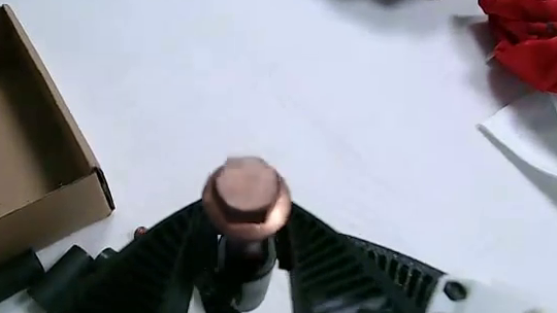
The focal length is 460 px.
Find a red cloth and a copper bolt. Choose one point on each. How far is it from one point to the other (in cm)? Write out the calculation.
Red cloth: pixel (530, 27), depth ~ 36.0 cm
Copper bolt: pixel (247, 202), depth ~ 10.8 cm
Gap in the image plane ~ 24.1 cm
Depth gap = 36.0 - 10.8 = 25.2 cm
Straight-line distance = sqrt(gap in the image plane**2 + depth gap**2) = sqrt(24.1**2 + 25.2**2) = 34.9 cm
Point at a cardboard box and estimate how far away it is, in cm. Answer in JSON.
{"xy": [8, 176], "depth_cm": 29.7}
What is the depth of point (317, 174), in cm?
32.0
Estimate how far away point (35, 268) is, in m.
0.256
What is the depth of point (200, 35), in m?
0.388
